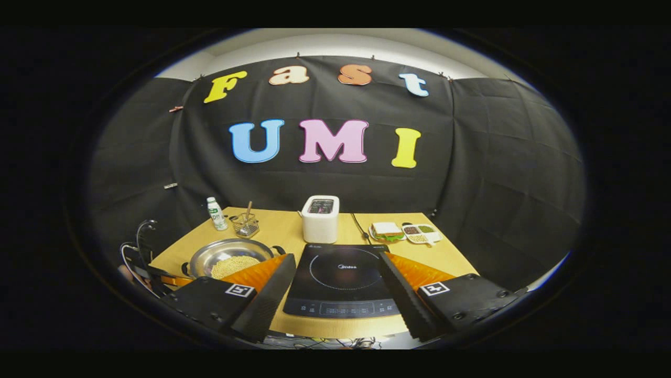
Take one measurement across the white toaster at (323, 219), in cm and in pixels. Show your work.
True span: about 11.7 cm
Opposite edges: (302, 218), (337, 220)
Span in pixels = sqrt((337 - 302)^2 + (220 - 218)^2) = 35 px
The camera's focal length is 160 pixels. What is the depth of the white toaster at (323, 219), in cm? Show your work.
Distance = focal length * true span / span in pixels = 160 * 11.7 / 35 = 53.5 cm
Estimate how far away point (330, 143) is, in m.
0.76
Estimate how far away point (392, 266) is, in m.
0.11
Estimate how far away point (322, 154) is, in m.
0.78
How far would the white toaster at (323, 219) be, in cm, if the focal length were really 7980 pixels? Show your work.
Distance = focal length * true span / span in pixels = 7980 * 11.7 / 35 = 2667.6 cm
